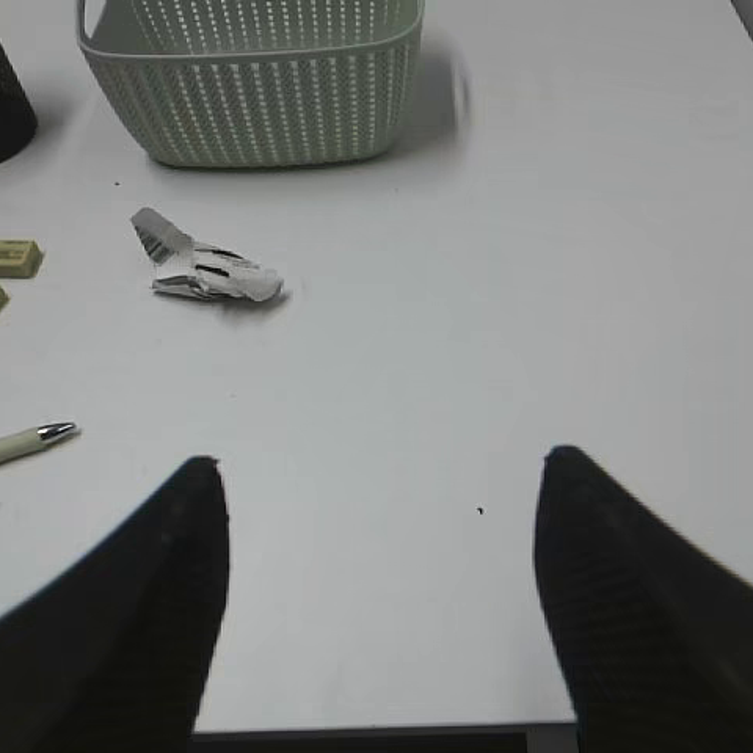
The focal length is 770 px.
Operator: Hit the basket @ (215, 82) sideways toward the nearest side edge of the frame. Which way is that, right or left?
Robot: left
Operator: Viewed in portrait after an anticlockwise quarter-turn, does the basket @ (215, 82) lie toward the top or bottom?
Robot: bottom
